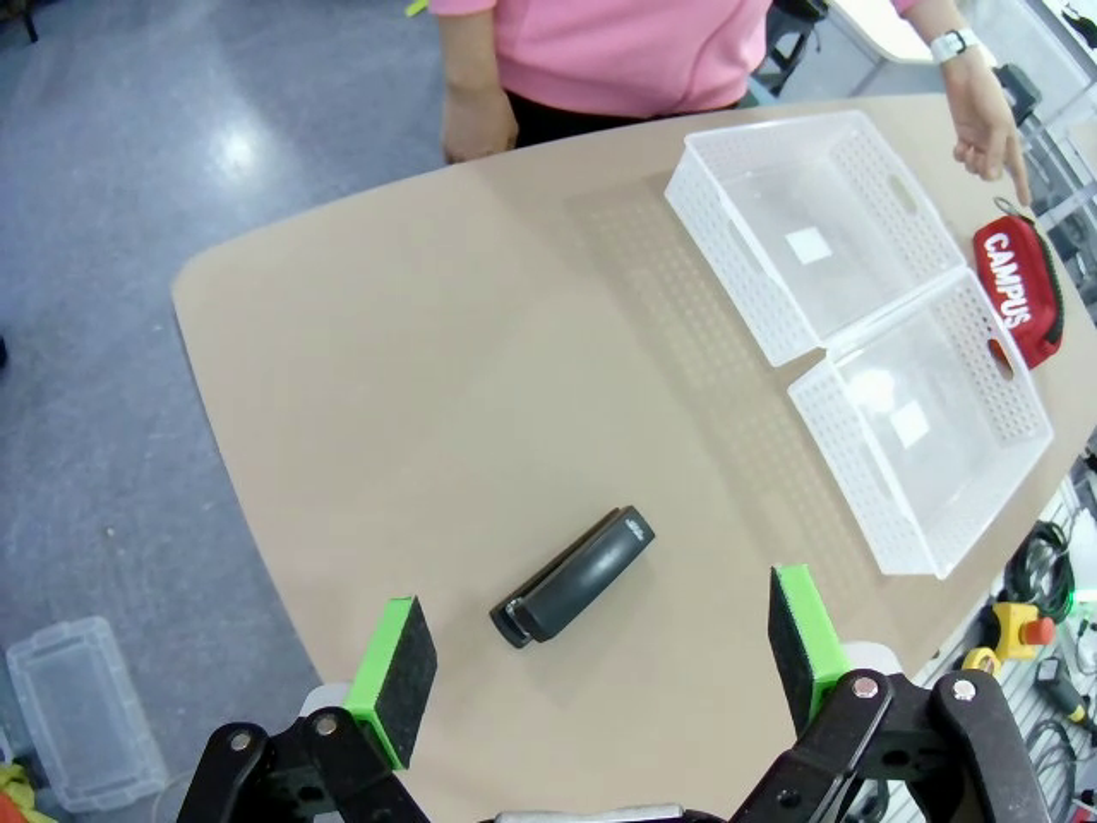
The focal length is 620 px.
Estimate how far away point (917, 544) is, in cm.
43.5
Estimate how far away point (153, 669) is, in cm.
102.6
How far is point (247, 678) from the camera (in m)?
1.081
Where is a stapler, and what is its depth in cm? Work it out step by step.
Position in the image: (573, 573)
Endpoints: (504, 638), (647, 521)
Apparent size = √((647 − 504)² + (638 − 521)²) = 185 px
True size ≈ 12.3 cm
Distance from the camera = focal length × true size / apparent size = 620 × 12.3 / 185 = 41.2 cm
